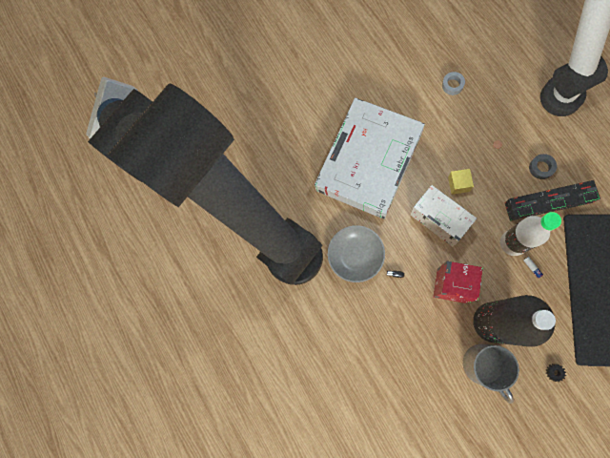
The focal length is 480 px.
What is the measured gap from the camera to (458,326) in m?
1.041

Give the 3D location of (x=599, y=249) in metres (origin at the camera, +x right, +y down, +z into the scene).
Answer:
(0.647, 0.045, 1.025)

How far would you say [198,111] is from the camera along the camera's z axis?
0.534 meters

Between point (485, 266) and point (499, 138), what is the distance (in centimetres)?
30.9

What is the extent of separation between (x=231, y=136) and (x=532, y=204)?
2.476 ft

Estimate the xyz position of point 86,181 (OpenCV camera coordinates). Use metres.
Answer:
(-0.553, -0.119, 1.225)

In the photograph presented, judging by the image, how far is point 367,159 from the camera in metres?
1.087

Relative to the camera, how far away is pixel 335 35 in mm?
1223

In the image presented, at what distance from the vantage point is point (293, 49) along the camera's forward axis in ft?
4.036

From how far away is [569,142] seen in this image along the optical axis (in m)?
1.092

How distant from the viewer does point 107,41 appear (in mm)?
1303

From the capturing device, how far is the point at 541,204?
103.4 cm

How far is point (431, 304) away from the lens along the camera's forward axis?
105.8 centimetres

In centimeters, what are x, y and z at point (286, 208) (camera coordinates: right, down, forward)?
(-4.4, -4.9, 114.5)

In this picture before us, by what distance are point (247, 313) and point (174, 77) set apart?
64.2cm
